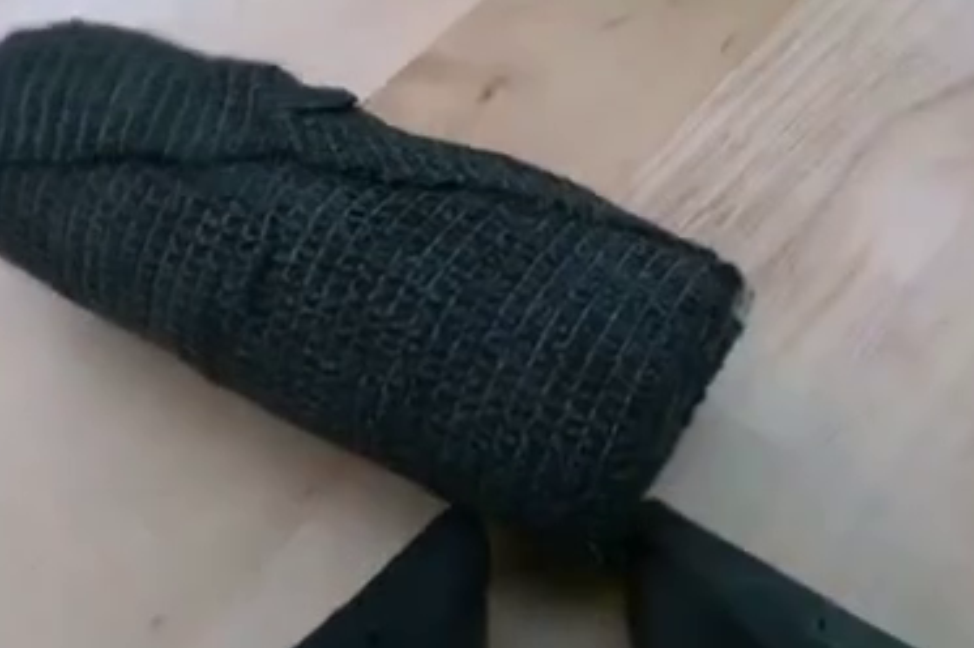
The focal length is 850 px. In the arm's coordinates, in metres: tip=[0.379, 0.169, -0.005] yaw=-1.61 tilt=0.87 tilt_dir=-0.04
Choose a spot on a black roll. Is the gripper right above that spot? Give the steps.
Black roll: pixel (327, 273)
Going straight down, the gripper lands at: (554, 530)
Offset right in the image: about -0.027 m
Offset up in the image: about 0.019 m
Image right, in the arm's axes = (cos(yaw), sin(yaw)) = (cos(-1.61), sin(-1.61)) = (-0.039, -0.999)
Image up, in the arm's axes = (-sin(yaw), cos(yaw)) = (0.999, -0.039)
Move = offset right * image right + offset up * image up = -0.027 * (-0.039, -0.999) + 0.019 * (0.999, -0.039) = (0.020, 0.026) m
Target = tip + move = (0.379, 0.169) + (0.020, 0.026) = (0.399, 0.195) m
Length of the move = sqrt(0.020^2 + 0.026^2) = 0.033 m
Lined up (within 0.02 m)? 0.033 >= 0.02, so no
